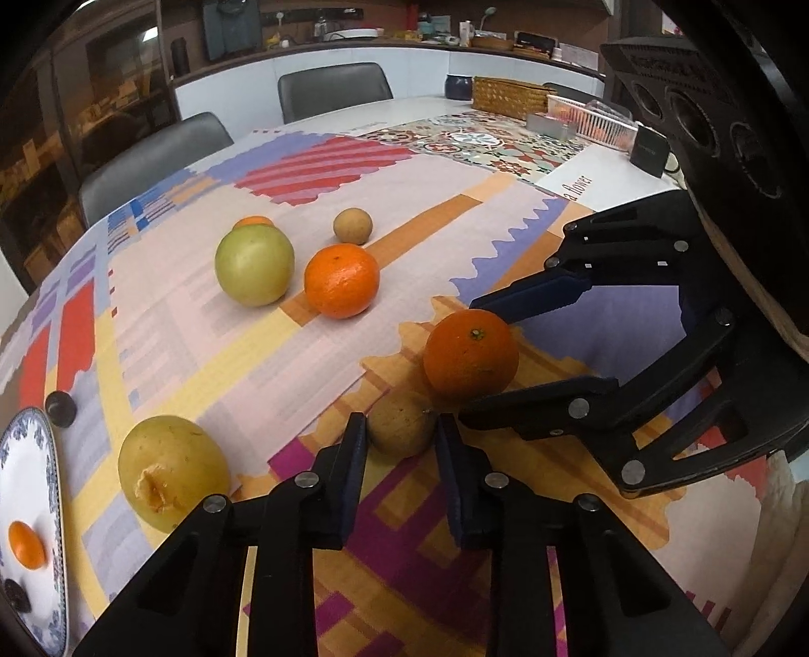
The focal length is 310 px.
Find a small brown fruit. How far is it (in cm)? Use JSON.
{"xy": [402, 430], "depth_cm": 10.6}
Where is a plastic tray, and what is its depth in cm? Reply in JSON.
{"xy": [596, 119], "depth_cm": 44.6}
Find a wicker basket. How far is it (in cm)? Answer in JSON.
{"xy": [510, 96], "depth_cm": 52.2}
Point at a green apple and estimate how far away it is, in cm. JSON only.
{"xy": [254, 266], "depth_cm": 14.7}
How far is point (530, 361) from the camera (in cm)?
14.9
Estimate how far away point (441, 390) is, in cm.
12.3
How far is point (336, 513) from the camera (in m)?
0.067
